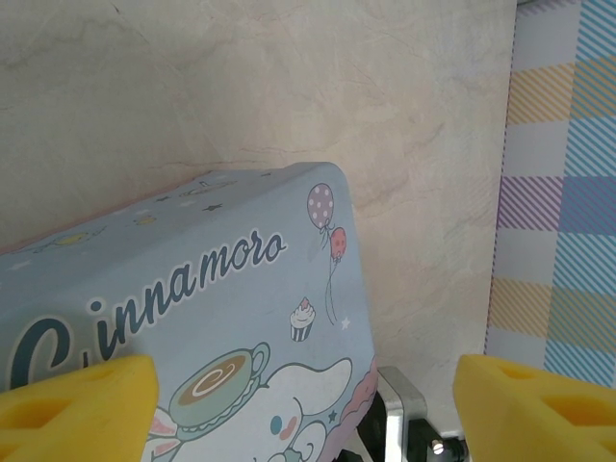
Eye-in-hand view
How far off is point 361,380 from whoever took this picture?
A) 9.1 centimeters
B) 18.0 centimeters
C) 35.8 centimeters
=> B
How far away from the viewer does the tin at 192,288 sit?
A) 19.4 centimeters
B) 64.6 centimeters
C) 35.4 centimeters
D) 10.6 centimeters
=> D
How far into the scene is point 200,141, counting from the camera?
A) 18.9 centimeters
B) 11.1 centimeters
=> A
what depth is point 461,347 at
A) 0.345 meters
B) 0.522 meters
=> B
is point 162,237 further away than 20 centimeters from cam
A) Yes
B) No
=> B
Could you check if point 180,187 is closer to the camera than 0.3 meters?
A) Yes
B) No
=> A
